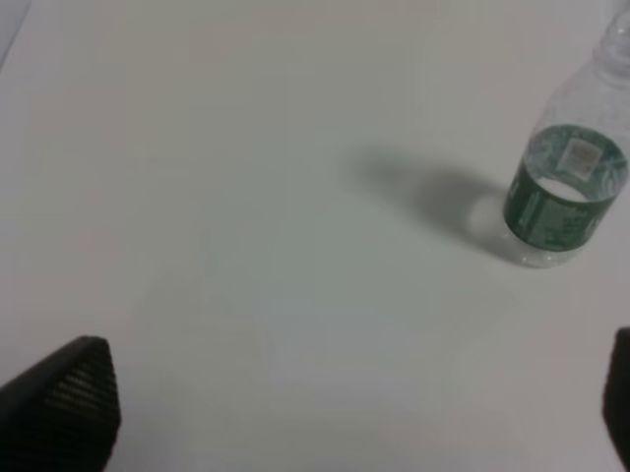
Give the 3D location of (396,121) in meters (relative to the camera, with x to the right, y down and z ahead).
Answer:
(0.060, -0.094, 0.476)

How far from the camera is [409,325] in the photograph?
36.6 centimetres

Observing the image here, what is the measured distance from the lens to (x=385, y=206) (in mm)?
424

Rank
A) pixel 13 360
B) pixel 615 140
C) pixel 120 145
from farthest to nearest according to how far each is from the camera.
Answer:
pixel 120 145 > pixel 13 360 > pixel 615 140

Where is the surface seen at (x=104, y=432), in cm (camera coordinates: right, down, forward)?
(-4.3, 3.9, 12.1)

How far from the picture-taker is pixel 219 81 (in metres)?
0.51

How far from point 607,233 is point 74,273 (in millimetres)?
356

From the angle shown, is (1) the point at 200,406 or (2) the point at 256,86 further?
(2) the point at 256,86

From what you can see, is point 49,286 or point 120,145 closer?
point 49,286

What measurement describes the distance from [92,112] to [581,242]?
37.4 cm

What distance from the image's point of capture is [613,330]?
0.37 meters

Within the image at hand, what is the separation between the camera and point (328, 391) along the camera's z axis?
1.113 ft

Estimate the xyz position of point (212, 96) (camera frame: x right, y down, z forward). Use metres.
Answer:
(-0.089, -0.118, 0.493)

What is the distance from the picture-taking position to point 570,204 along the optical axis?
0.32 meters

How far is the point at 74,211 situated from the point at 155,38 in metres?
0.20

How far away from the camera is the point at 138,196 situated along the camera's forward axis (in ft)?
1.40

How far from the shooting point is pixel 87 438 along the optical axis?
11.3cm

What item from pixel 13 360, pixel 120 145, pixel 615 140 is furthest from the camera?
pixel 120 145

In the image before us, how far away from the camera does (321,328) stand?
0.36 m

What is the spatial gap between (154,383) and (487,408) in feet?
0.62

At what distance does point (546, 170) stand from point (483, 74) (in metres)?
0.22

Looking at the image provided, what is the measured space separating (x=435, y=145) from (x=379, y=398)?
211 millimetres

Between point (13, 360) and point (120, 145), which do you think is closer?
point (13, 360)
